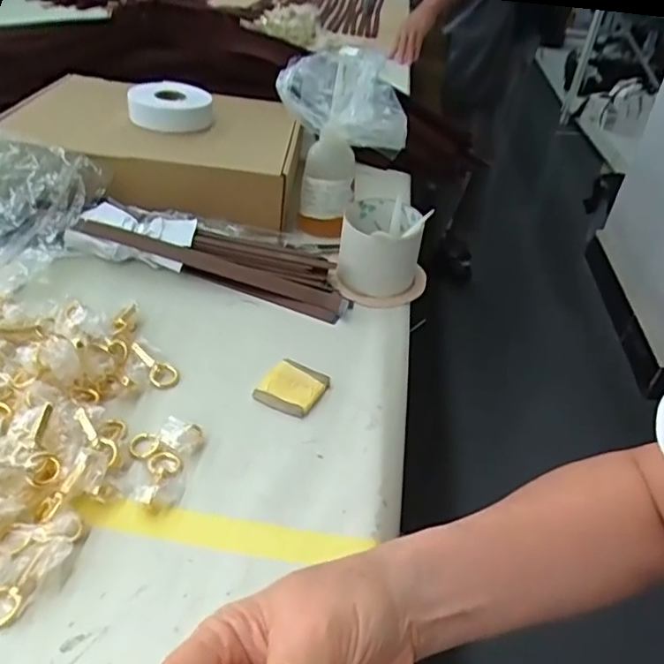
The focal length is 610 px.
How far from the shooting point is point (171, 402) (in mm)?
476

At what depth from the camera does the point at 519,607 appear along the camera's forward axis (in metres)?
0.320

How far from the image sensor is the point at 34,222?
23.23 inches

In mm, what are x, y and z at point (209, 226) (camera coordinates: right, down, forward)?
(-126, -109, 630)

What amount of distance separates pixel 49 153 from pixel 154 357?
0.898 ft

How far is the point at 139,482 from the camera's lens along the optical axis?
0.410 metres

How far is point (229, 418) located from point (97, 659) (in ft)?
0.609

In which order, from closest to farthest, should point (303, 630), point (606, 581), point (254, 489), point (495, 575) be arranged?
point (303, 630)
point (495, 575)
point (606, 581)
point (254, 489)

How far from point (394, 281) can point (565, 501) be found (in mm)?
311

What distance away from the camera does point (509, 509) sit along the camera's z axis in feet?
1.113

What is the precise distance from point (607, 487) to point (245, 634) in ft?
0.761

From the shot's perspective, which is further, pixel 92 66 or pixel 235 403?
pixel 92 66

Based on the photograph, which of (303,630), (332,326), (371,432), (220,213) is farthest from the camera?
(220,213)

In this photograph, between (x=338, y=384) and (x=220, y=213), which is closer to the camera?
(x=338, y=384)

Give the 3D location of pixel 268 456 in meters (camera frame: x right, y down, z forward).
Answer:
(-0.046, 0.090, 0.441)

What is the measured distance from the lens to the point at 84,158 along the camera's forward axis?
2.041ft

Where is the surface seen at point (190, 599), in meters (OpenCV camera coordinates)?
(-0.081, 0.154, 0.351)

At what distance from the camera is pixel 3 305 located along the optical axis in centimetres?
50.1

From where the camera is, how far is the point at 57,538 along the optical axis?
0.350 m

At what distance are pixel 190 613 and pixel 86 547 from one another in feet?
0.259

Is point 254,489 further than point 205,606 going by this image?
Yes

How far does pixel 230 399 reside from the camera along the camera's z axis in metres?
0.486

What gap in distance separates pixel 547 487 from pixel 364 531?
0.117 meters
